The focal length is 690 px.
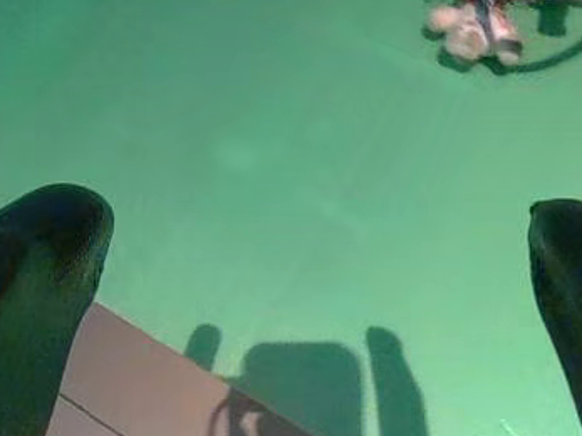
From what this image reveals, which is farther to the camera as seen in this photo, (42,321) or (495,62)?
(495,62)

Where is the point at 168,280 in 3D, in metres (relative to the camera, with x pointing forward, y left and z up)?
(0.332, 0.060, -0.030)

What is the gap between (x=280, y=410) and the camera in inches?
11.88

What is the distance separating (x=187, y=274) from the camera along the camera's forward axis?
0.333 metres

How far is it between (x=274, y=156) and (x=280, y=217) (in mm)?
35

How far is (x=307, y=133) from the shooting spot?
1.162 ft

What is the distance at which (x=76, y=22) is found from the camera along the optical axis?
0.419 meters

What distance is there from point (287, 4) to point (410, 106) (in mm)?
103

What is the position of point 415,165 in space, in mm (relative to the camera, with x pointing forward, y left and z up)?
(336, -60, 26)

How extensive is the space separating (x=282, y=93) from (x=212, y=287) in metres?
0.113

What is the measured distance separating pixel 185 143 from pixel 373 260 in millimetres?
120

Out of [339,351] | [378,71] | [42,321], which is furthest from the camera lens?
[378,71]

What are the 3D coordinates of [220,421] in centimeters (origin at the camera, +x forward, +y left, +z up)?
(83.6, 8.5, -24.4)

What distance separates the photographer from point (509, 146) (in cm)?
33.1

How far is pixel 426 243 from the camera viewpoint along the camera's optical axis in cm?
31.9

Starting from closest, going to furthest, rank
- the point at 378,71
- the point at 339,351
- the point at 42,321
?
the point at 42,321 → the point at 339,351 → the point at 378,71

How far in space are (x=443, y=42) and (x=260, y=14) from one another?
0.108 meters

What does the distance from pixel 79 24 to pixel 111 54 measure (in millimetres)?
38

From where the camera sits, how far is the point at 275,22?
1.281 feet

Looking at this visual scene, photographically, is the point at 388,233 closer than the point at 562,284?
No

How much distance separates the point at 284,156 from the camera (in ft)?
1.150

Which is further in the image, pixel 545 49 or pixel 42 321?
pixel 545 49

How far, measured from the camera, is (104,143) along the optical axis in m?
0.373
